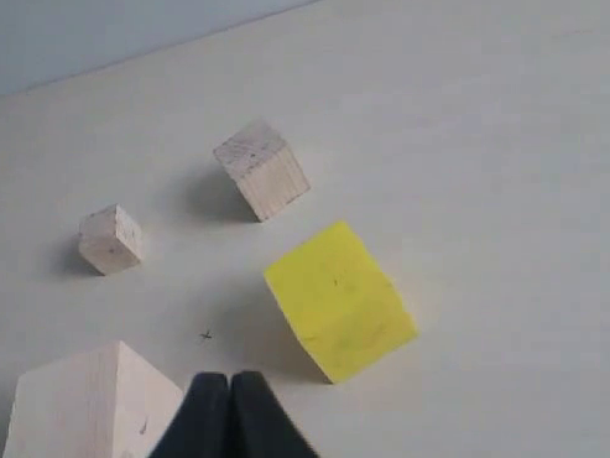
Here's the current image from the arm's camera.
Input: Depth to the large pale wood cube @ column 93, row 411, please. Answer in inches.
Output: 13.8
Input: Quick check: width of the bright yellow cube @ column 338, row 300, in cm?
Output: 6.0
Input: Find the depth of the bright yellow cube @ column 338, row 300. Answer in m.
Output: 0.344
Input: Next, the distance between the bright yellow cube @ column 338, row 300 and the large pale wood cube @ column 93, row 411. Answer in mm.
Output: 153
